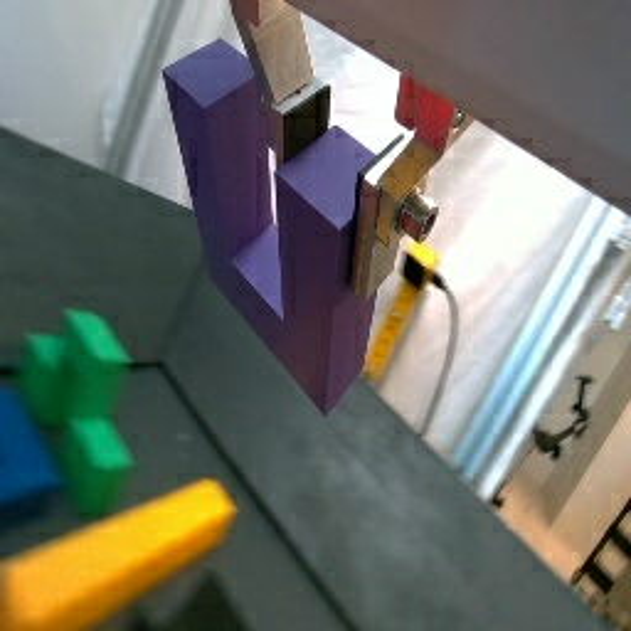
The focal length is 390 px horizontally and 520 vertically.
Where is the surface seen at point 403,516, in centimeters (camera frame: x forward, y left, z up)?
(49.0, -12.1, -19.0)

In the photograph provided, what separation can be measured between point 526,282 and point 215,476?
1.572 feet

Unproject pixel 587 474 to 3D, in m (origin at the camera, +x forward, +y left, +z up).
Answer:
(3.207, -2.349, -0.984)

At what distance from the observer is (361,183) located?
11.4 centimetres

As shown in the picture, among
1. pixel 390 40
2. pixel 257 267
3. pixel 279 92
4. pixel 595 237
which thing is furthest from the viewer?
pixel 595 237

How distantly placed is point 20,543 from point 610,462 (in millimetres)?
3985

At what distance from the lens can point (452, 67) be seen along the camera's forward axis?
0.072 m

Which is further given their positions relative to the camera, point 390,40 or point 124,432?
point 124,432

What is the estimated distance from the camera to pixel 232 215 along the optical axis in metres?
0.189

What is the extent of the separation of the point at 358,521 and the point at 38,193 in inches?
19.25

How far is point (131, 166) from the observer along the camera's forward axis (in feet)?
3.121

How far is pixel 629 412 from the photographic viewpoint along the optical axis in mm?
3101

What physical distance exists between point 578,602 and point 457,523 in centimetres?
14.0

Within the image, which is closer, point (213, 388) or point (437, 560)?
point (437, 560)

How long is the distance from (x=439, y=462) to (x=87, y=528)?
41.9 cm

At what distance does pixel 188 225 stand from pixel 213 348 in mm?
181

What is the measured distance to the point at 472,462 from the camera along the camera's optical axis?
0.561 meters

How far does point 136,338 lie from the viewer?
0.560 m

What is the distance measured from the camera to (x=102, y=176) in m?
0.528

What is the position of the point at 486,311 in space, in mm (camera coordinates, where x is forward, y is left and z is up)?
(579, -269, 7)

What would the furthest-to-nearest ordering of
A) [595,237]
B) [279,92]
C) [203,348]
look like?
[203,348] > [595,237] > [279,92]

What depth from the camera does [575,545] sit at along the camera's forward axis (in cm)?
318.1

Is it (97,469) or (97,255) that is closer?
(97,469)
